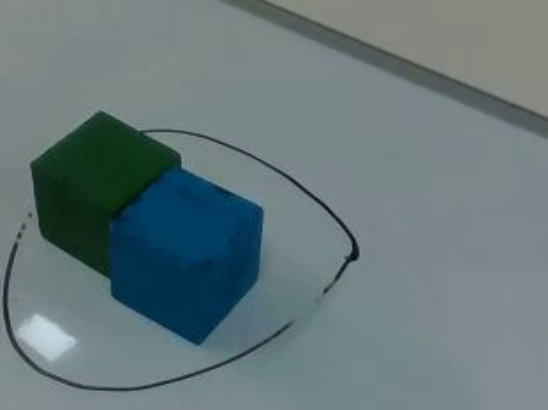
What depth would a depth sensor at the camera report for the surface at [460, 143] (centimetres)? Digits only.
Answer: 60.1
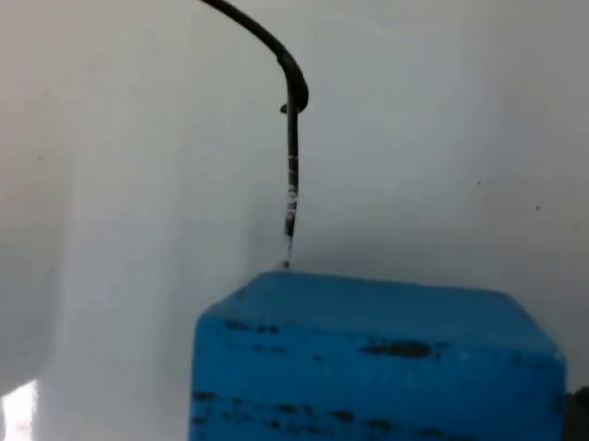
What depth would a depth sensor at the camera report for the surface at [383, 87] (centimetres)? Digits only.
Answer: 14.0
